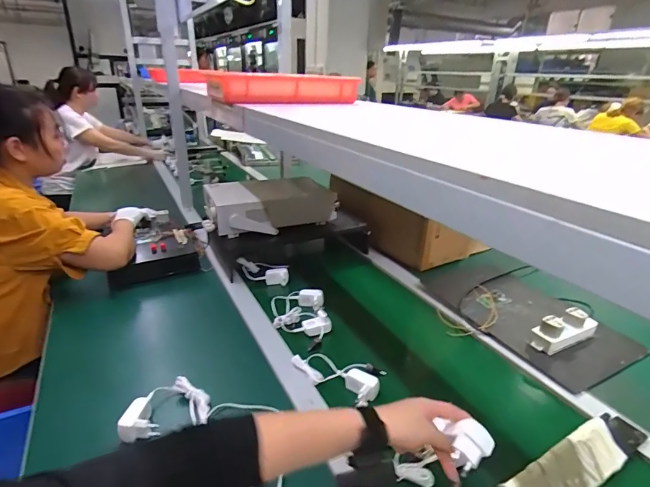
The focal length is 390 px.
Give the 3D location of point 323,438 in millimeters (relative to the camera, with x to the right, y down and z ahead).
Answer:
(-2, 213, 422)

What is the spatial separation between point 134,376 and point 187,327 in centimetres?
19.6

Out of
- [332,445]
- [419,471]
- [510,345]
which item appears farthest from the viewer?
[510,345]

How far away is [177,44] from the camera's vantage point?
2.19m

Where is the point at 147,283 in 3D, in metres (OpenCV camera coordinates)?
(-0.461, 0.104, 1.003)

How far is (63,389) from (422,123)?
112.4 cm

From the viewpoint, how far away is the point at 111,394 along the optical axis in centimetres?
104.0

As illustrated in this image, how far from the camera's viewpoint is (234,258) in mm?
1113

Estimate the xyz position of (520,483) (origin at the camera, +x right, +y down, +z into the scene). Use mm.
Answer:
(260, 319, 513)

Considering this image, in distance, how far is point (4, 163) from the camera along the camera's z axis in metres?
0.91

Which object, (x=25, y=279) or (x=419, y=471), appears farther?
(x=25, y=279)

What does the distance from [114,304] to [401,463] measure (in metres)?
0.79

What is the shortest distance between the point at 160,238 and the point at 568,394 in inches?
41.54

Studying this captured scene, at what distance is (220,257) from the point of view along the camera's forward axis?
1.13 metres

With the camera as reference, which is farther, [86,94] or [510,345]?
[86,94]

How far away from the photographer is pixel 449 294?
107.9 centimetres

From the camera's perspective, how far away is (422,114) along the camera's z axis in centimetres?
84.5

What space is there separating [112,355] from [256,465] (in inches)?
31.23

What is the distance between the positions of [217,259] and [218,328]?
7.87 inches

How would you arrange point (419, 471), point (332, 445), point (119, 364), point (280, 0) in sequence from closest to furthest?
point (332, 445)
point (419, 471)
point (119, 364)
point (280, 0)

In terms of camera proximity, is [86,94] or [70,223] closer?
[70,223]

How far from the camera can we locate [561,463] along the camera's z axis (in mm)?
539

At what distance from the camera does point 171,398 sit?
675 mm
